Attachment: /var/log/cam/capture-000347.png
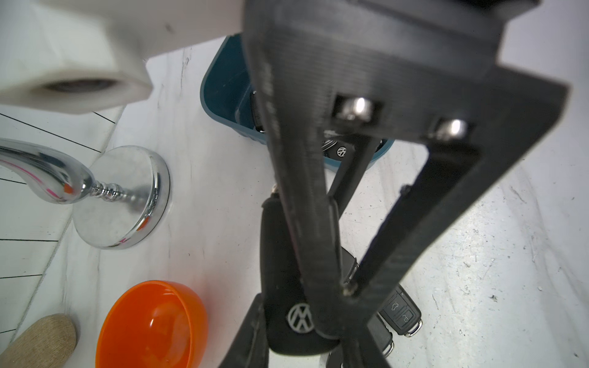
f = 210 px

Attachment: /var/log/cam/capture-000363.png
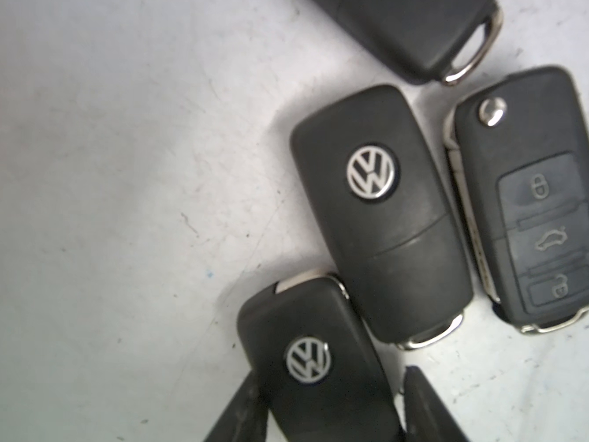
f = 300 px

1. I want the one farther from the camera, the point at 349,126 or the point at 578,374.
point at 578,374
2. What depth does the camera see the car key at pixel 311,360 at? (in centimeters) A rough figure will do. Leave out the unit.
8
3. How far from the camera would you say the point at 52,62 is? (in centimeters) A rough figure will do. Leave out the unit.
9
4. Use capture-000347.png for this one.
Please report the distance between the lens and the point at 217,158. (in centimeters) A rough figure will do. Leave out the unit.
30
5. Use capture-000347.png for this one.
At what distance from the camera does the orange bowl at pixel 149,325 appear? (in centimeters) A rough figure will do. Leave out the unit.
24
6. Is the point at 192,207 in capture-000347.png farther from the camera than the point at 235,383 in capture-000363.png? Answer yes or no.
yes
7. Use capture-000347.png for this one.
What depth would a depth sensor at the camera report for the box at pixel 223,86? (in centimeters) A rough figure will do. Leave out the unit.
29
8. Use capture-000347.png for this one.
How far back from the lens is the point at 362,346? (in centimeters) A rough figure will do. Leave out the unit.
6
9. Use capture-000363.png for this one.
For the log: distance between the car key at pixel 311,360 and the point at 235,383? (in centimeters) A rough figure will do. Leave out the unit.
3
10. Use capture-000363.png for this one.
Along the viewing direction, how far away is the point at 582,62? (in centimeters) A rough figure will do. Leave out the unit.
7
